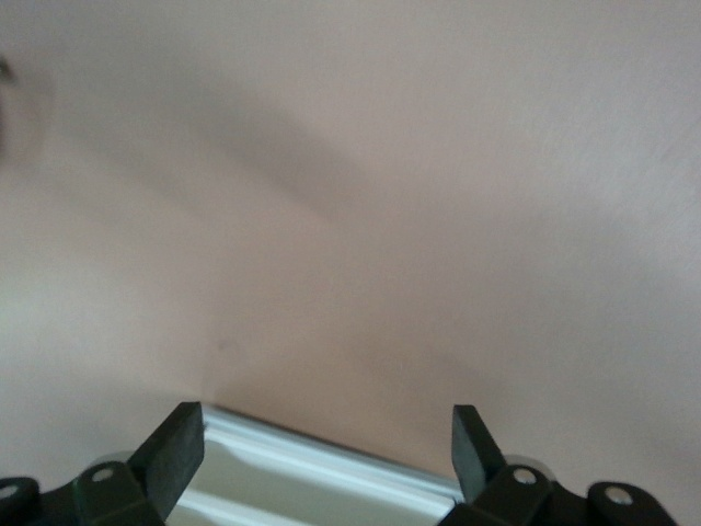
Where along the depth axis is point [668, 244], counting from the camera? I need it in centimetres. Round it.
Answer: Its depth is about 29cm.
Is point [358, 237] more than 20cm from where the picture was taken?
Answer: yes
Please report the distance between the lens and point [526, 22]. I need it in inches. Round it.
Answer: Somewhere near 10in.
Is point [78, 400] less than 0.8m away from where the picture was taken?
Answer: yes
